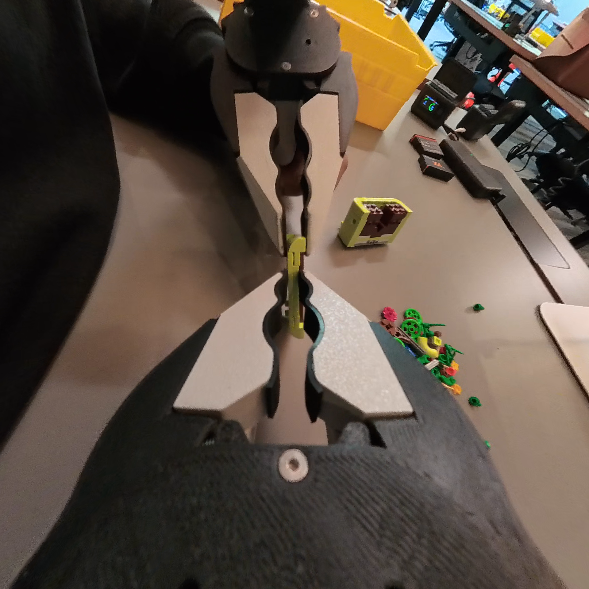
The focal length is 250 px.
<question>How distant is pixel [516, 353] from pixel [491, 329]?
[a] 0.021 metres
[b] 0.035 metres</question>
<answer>b</answer>
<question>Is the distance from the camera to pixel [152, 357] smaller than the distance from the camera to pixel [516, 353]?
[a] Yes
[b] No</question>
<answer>a</answer>
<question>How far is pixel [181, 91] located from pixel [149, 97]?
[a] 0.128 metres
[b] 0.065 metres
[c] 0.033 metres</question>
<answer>c</answer>
